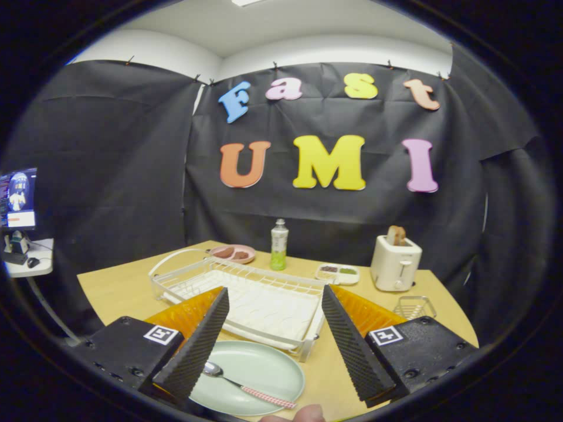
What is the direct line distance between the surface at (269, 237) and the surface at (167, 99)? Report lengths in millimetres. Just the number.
1194
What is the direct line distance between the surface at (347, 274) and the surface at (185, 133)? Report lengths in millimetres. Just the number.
1279
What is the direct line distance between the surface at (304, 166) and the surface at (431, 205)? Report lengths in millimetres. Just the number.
694
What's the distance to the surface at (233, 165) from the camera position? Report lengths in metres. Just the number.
1.029
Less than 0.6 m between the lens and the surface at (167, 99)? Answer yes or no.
no
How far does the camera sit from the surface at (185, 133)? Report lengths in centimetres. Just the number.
102.6
